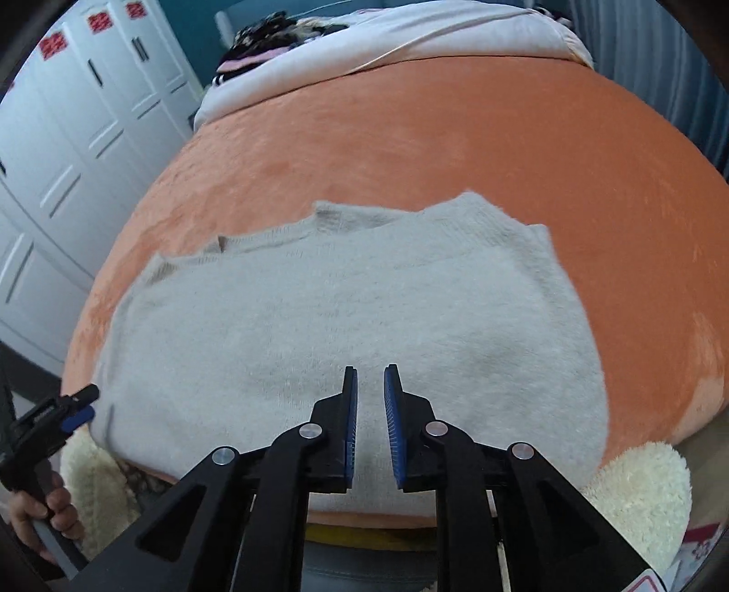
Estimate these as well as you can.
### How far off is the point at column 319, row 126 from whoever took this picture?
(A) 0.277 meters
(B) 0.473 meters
B

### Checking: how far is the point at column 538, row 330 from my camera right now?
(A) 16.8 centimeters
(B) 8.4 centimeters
A

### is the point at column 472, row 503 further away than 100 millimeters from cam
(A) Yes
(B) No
B

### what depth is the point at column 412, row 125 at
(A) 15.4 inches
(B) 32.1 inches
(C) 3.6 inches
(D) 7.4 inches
A

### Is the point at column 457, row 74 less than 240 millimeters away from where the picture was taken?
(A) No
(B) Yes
A

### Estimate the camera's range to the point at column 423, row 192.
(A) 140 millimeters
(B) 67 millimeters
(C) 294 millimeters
C

